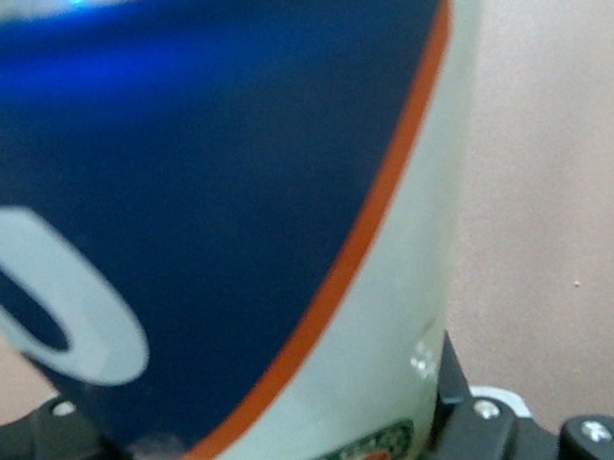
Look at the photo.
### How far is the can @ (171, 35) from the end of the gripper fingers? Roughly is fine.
13 centimetres.

